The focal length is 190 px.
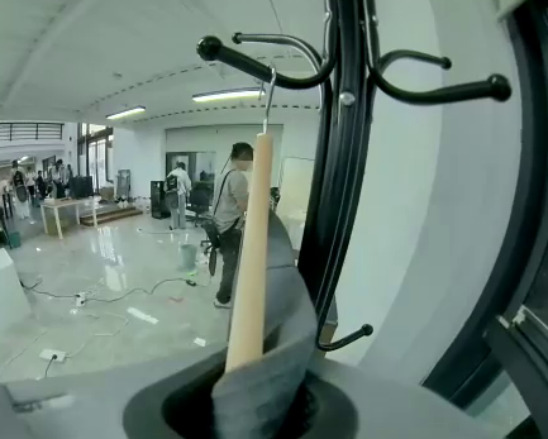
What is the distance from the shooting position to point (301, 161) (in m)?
3.892

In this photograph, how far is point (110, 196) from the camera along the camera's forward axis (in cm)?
469.9

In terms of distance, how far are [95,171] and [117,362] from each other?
20.477 ft

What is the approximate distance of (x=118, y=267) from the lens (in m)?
2.006

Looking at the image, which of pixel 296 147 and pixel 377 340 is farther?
pixel 296 147

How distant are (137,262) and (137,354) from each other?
5.339 ft

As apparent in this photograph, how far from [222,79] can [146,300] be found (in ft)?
10.431

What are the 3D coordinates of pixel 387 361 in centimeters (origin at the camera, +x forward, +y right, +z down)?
(33.3, 26.7, 30.5)

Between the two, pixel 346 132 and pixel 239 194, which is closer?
pixel 346 132

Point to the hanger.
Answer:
[249,252]

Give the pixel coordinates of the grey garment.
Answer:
[279, 315]

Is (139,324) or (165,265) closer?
(139,324)

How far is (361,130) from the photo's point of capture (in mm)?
163

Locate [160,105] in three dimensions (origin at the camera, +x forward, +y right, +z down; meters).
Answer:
(3.731, -2.559, -2.767)

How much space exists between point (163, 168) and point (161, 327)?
184.75 inches

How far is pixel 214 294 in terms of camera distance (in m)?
1.910

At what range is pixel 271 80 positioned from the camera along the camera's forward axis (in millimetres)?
142

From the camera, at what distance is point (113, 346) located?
956 millimetres

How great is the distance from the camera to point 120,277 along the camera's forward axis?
71.44 inches
